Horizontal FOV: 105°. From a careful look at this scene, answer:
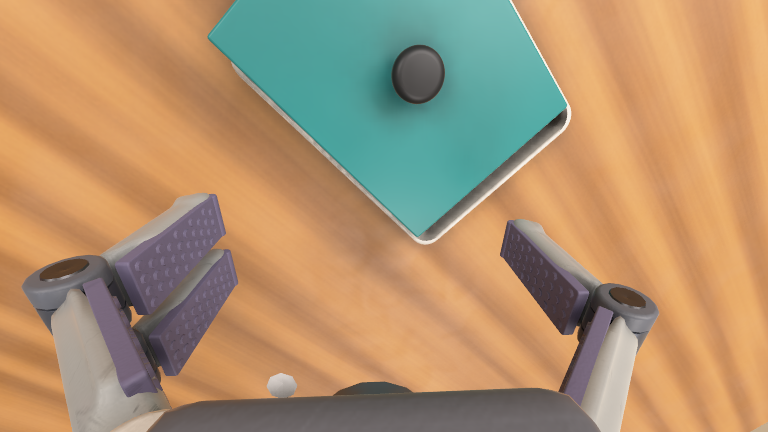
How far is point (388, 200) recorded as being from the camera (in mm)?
159

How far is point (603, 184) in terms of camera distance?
0.692 feet

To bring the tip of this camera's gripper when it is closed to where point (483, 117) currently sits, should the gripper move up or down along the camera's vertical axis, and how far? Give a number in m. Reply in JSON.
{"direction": "up", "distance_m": 0.059}

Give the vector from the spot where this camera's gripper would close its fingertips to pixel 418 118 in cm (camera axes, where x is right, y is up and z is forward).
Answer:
(2.3, 5.7, 1.1)

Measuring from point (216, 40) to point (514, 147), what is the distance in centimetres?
14.5

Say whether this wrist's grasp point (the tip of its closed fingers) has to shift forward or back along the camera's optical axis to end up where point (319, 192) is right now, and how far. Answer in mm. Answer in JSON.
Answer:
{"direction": "forward", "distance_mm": 49}

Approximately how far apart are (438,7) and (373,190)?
0.085 meters

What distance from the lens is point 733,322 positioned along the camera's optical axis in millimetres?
303

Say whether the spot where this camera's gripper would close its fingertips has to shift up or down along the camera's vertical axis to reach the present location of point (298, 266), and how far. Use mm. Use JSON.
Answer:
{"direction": "down", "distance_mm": 24}

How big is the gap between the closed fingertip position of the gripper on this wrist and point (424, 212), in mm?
45

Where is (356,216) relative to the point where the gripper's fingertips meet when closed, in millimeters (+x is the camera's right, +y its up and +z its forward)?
(-11, 10, 60)

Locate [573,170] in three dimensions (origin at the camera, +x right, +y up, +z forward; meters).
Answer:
(0.128, 0.031, 0.202)

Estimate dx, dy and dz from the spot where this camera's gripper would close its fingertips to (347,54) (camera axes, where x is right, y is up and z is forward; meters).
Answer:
(-0.009, 0.079, -0.004)

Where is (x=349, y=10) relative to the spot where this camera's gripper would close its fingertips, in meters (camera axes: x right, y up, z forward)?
(-0.007, 0.094, -0.011)

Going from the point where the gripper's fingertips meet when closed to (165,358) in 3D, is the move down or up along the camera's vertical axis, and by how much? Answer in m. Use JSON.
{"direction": "down", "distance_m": 0.034}

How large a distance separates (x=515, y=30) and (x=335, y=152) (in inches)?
3.87

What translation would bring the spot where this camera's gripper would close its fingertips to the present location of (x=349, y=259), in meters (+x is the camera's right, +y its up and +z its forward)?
(-0.017, -0.020, 0.072)

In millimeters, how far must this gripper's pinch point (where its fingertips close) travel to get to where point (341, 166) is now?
43

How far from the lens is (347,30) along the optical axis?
4.90 inches

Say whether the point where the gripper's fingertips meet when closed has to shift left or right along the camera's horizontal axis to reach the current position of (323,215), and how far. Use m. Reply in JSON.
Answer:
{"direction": "left", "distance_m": 0.031}
